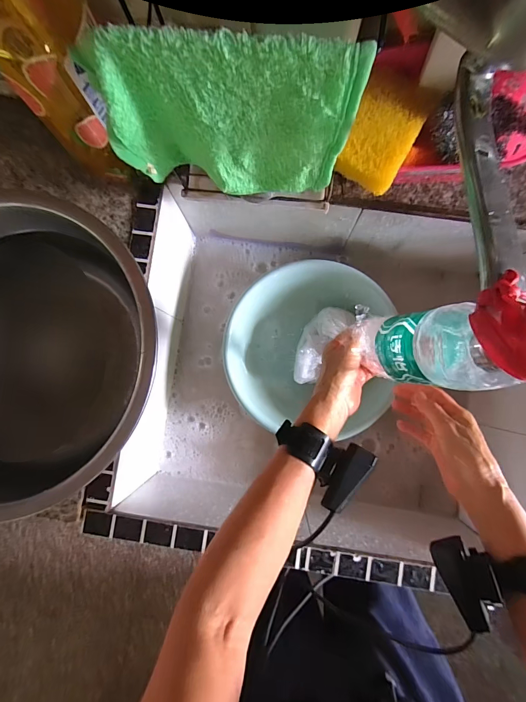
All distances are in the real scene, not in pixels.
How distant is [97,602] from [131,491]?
34.44 inches

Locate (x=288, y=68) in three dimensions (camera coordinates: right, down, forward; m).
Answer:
(0.018, -0.195, 0.238)

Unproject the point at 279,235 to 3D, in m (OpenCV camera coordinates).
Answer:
(0.030, -0.210, 0.623)

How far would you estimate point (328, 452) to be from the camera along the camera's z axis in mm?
354

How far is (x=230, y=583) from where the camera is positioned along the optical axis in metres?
0.273

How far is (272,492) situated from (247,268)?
46.7 cm

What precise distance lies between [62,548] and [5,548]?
0.187 m

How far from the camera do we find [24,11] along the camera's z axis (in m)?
0.323

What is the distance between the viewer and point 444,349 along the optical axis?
0.222m

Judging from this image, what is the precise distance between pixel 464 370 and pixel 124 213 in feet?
1.608

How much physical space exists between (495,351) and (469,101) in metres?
0.198

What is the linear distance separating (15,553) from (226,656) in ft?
4.077

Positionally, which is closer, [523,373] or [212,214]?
[523,373]

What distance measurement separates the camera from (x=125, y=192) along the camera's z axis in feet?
1.691

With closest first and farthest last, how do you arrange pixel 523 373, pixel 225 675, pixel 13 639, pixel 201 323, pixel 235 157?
pixel 523 373
pixel 225 675
pixel 235 157
pixel 201 323
pixel 13 639

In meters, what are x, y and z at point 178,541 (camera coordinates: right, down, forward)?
(-0.114, 0.256, 0.462)

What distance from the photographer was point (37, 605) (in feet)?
3.624

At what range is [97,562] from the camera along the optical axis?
1.119 metres

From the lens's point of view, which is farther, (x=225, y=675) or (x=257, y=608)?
(x=257, y=608)

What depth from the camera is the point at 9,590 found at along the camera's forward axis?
110.3 cm

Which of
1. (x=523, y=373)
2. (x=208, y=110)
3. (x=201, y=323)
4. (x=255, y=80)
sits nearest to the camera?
(x=523, y=373)

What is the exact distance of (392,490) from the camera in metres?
0.641
